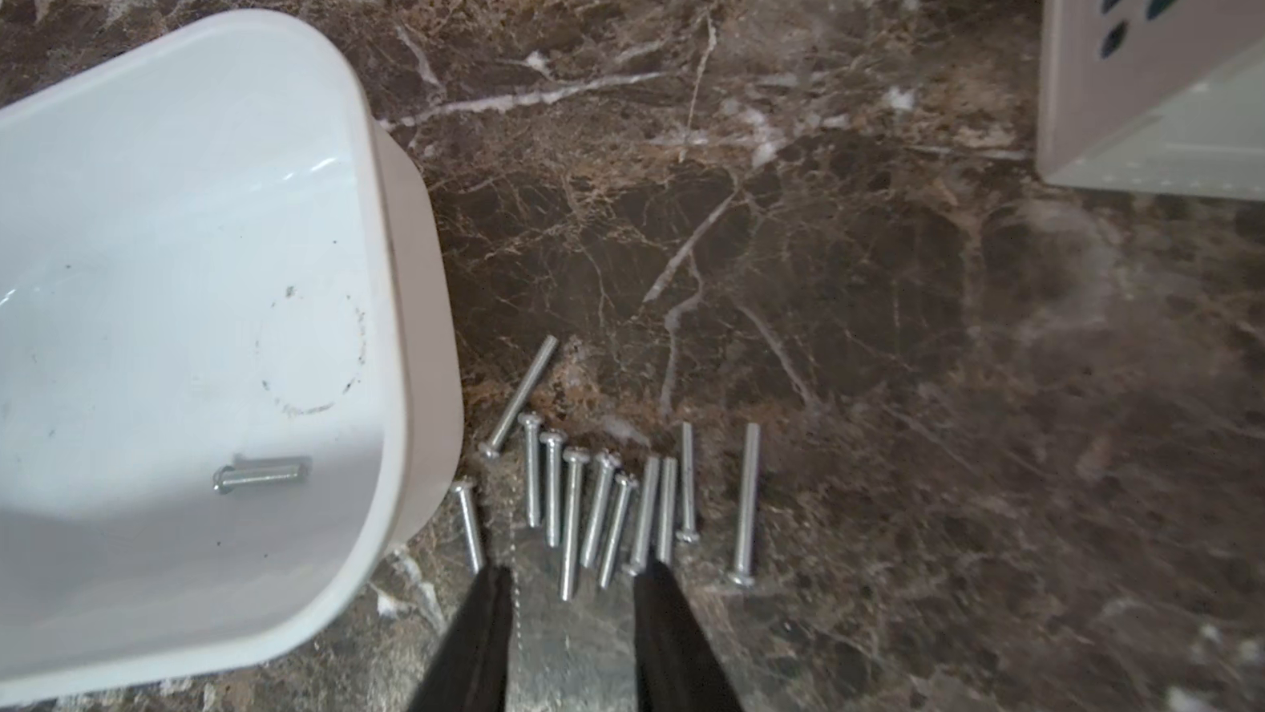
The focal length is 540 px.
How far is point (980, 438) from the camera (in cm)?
15.4
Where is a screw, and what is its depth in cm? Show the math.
Pixel: (491, 443)
Endpoints: (486, 455), (556, 340)
Span in pixels = √((556 - 486)² + (455 - 340)²) = 135 px
True span ≈ 4.3 cm
Depth = focal length × true span / span in pixels = 540 × 4.3 / 135 = 17.2 cm
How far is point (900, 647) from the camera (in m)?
0.150
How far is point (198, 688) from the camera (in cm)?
19.9
